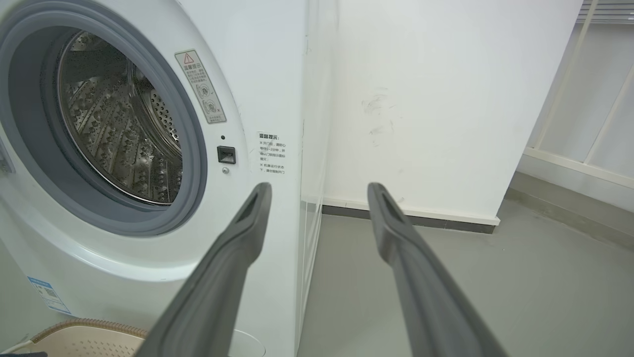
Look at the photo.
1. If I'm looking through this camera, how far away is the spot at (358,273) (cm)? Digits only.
77.3
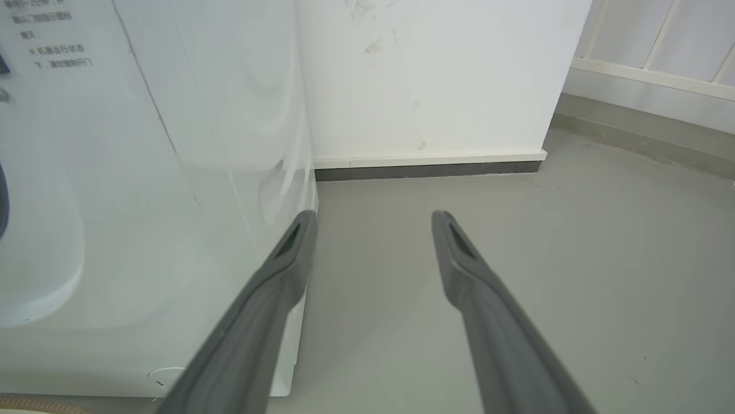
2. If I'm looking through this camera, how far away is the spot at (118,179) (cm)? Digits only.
17.9
